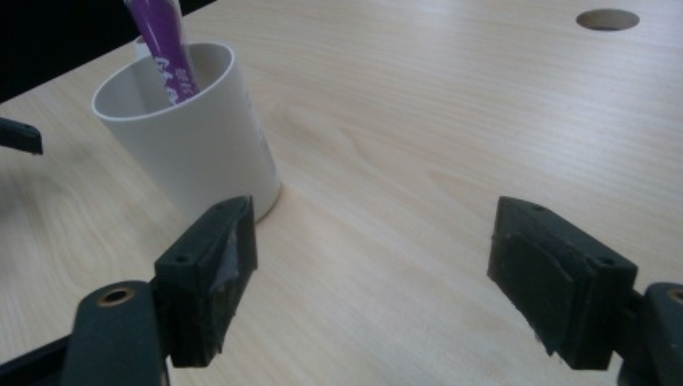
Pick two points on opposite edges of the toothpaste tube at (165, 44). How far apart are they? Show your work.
True size ~ 1.8 cm
Endpoints: (149, 52), (183, 37)
Size in pixels = sqrt((183 - 149)**2 + (52 - 37)**2) = 37 px
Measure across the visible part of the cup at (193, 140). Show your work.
True size ~ 6.5 cm
Endpoints: (137, 161), (255, 118)
Size in pixels = sqrt((255 - 137)**2 + (161 - 118)**2) = 126 px
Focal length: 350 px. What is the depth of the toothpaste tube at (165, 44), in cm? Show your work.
Depth = focal length * true size / size in pixels = 350 * 1.8 / 37 = 17.0 cm
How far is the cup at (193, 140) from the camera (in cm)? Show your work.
Depth = focal length * true size / size in pixels = 350 * 6.5 / 126 = 18.1 cm
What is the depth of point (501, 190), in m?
0.216
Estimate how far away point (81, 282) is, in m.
0.227
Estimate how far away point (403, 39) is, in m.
0.372
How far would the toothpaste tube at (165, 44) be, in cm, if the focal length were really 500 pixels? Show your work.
Depth = focal length * true size / size in pixels = 500 * 1.8 / 37 = 24.3 cm
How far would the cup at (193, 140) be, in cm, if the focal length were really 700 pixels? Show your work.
Depth = focal length * true size / size in pixels = 700 * 6.5 / 126 = 36.1 cm
